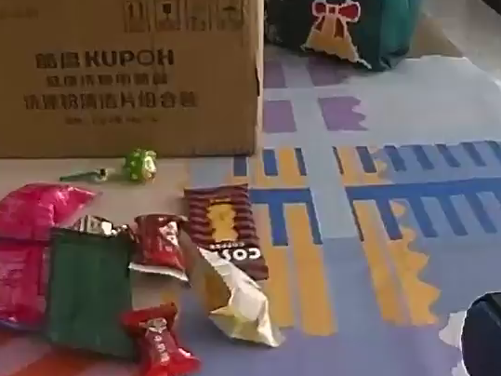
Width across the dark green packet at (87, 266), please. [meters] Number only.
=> 0.047
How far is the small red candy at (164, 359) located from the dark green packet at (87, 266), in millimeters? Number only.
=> 80
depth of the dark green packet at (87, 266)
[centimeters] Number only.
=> 32.0
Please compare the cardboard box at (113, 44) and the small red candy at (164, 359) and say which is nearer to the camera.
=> small red candy
